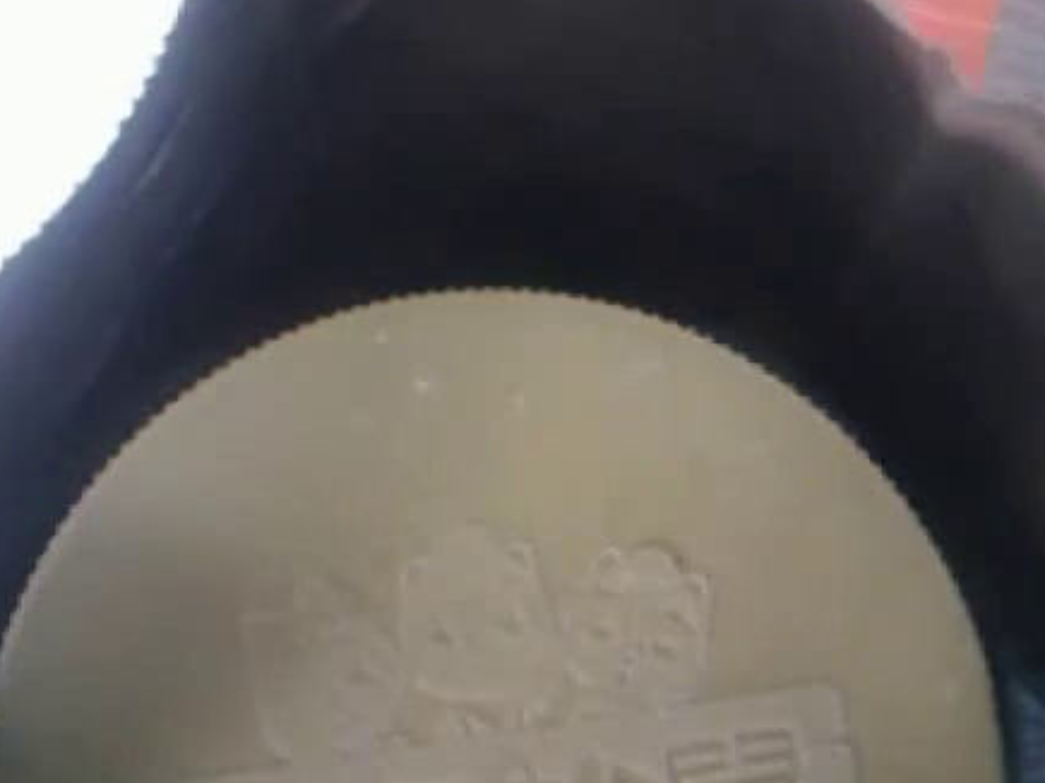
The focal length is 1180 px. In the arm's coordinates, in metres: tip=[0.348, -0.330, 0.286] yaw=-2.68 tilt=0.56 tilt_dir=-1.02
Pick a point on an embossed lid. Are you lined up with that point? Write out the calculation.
Embossed lid: pixel (486, 697)
Where the gripper would land: (499, 720)
Gap right in the picture ≈ 0.000 m
Gap up in the picture ≈ 0.004 m
Picture right, in the arm's axes = (cos(yaw), sin(yaw)) = (cos(-2.68), sin(-2.68)) = (-0.895, -0.445)
Picture up, in the arm's axes = (-sin(yaw), cos(yaw)) = (0.445, -0.895)
Move = gap right · picture right + gap up · picture up = 0.000 · (-0.895, -0.445) + 0.004 · (0.445, -0.895) = (0.002, -0.004) m
Goal = tip + move = (0.348, -0.330) + (0.002, -0.004) = (0.350, -0.334) m
Length of the move = √(0.002² + (-0.004)²) = 0.004 m
Lined up (within 0.02 m)? 0.004 < 0.02, so yes
